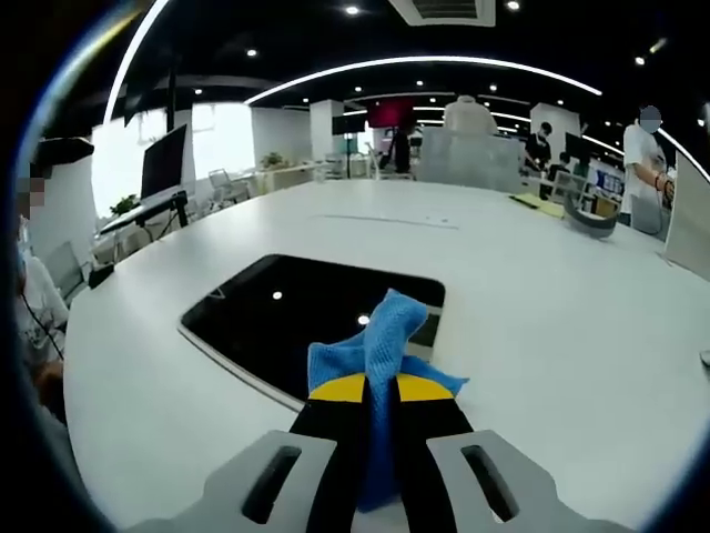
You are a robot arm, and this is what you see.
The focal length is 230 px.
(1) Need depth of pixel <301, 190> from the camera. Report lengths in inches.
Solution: 34.7
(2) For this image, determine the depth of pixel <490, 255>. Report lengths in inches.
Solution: 11.2
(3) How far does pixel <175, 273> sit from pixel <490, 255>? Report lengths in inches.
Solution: 18.4
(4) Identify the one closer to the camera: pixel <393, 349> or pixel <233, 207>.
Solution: pixel <393, 349>
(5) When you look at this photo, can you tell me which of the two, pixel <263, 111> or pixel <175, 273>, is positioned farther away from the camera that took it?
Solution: pixel <263, 111>
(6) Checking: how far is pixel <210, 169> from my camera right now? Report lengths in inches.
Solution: 147.6
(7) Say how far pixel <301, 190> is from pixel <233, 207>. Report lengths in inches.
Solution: 11.2
